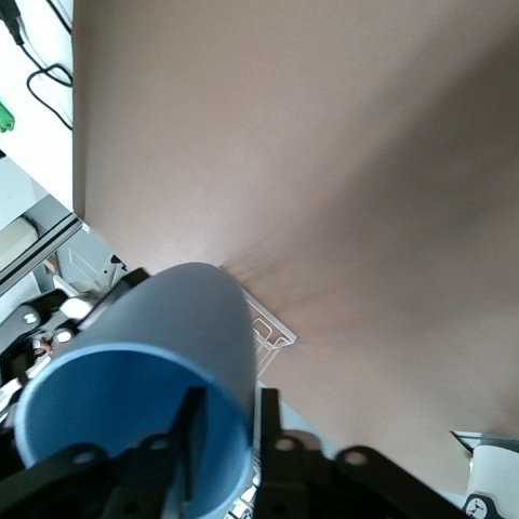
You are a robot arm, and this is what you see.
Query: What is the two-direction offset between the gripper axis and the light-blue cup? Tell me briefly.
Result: 1.8 cm left and 3.6 cm up, then it's aligned.
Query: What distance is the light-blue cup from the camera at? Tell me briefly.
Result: About 14.5 cm from the camera.
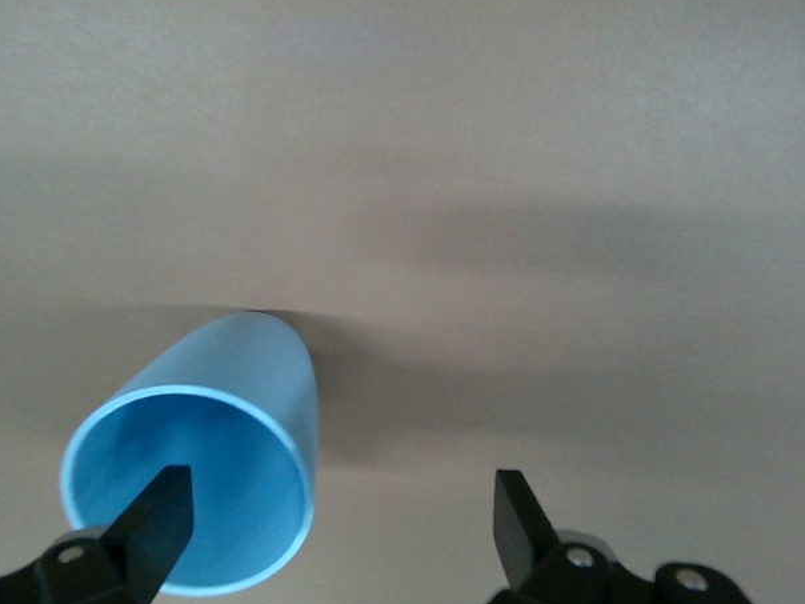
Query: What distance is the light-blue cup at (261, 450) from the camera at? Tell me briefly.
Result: About 23.8 cm from the camera.
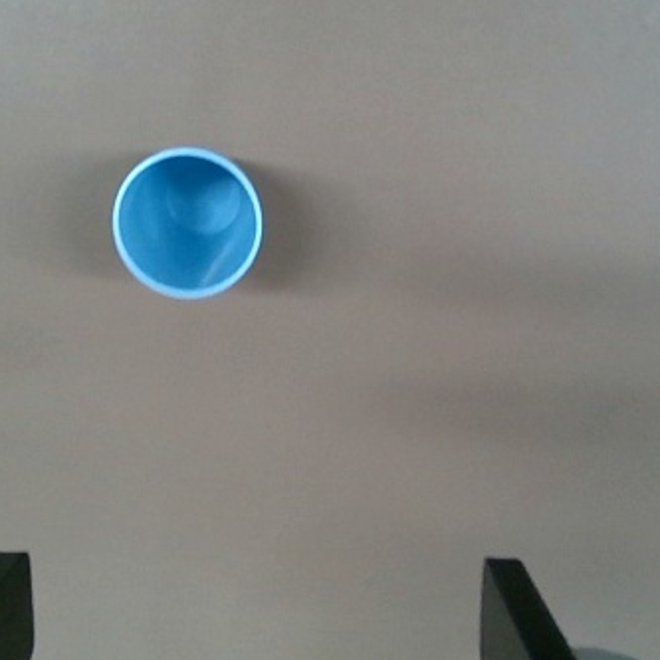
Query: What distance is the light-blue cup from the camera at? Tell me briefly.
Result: About 50.7 cm from the camera.
